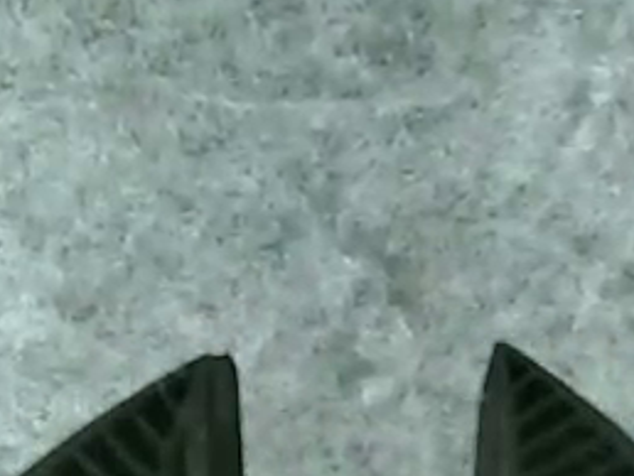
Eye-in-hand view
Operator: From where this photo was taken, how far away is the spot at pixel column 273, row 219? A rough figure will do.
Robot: approximately 17 cm
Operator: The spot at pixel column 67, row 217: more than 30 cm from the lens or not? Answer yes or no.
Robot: no
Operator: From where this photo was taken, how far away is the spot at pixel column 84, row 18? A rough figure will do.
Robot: approximately 16 cm
